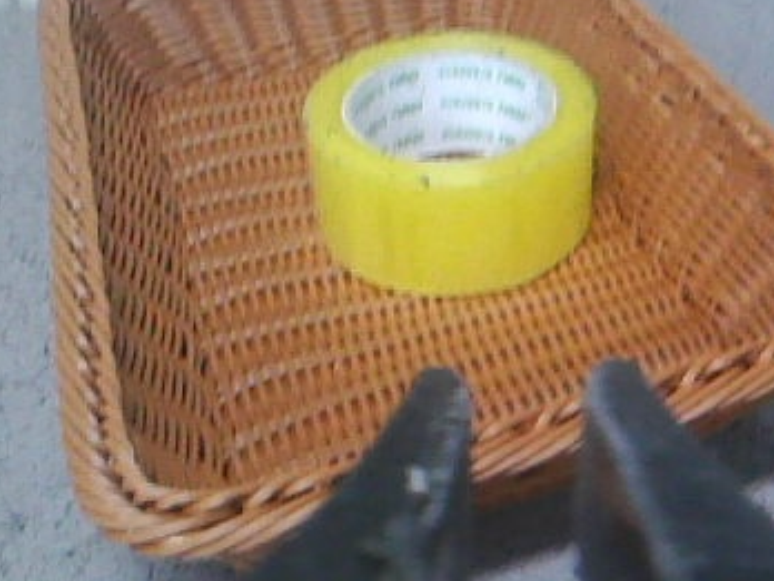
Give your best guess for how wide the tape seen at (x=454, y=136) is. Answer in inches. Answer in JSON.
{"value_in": 4.0}

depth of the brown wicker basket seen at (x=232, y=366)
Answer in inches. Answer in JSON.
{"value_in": 14.4}

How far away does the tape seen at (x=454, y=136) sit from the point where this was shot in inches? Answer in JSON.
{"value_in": 17.2}

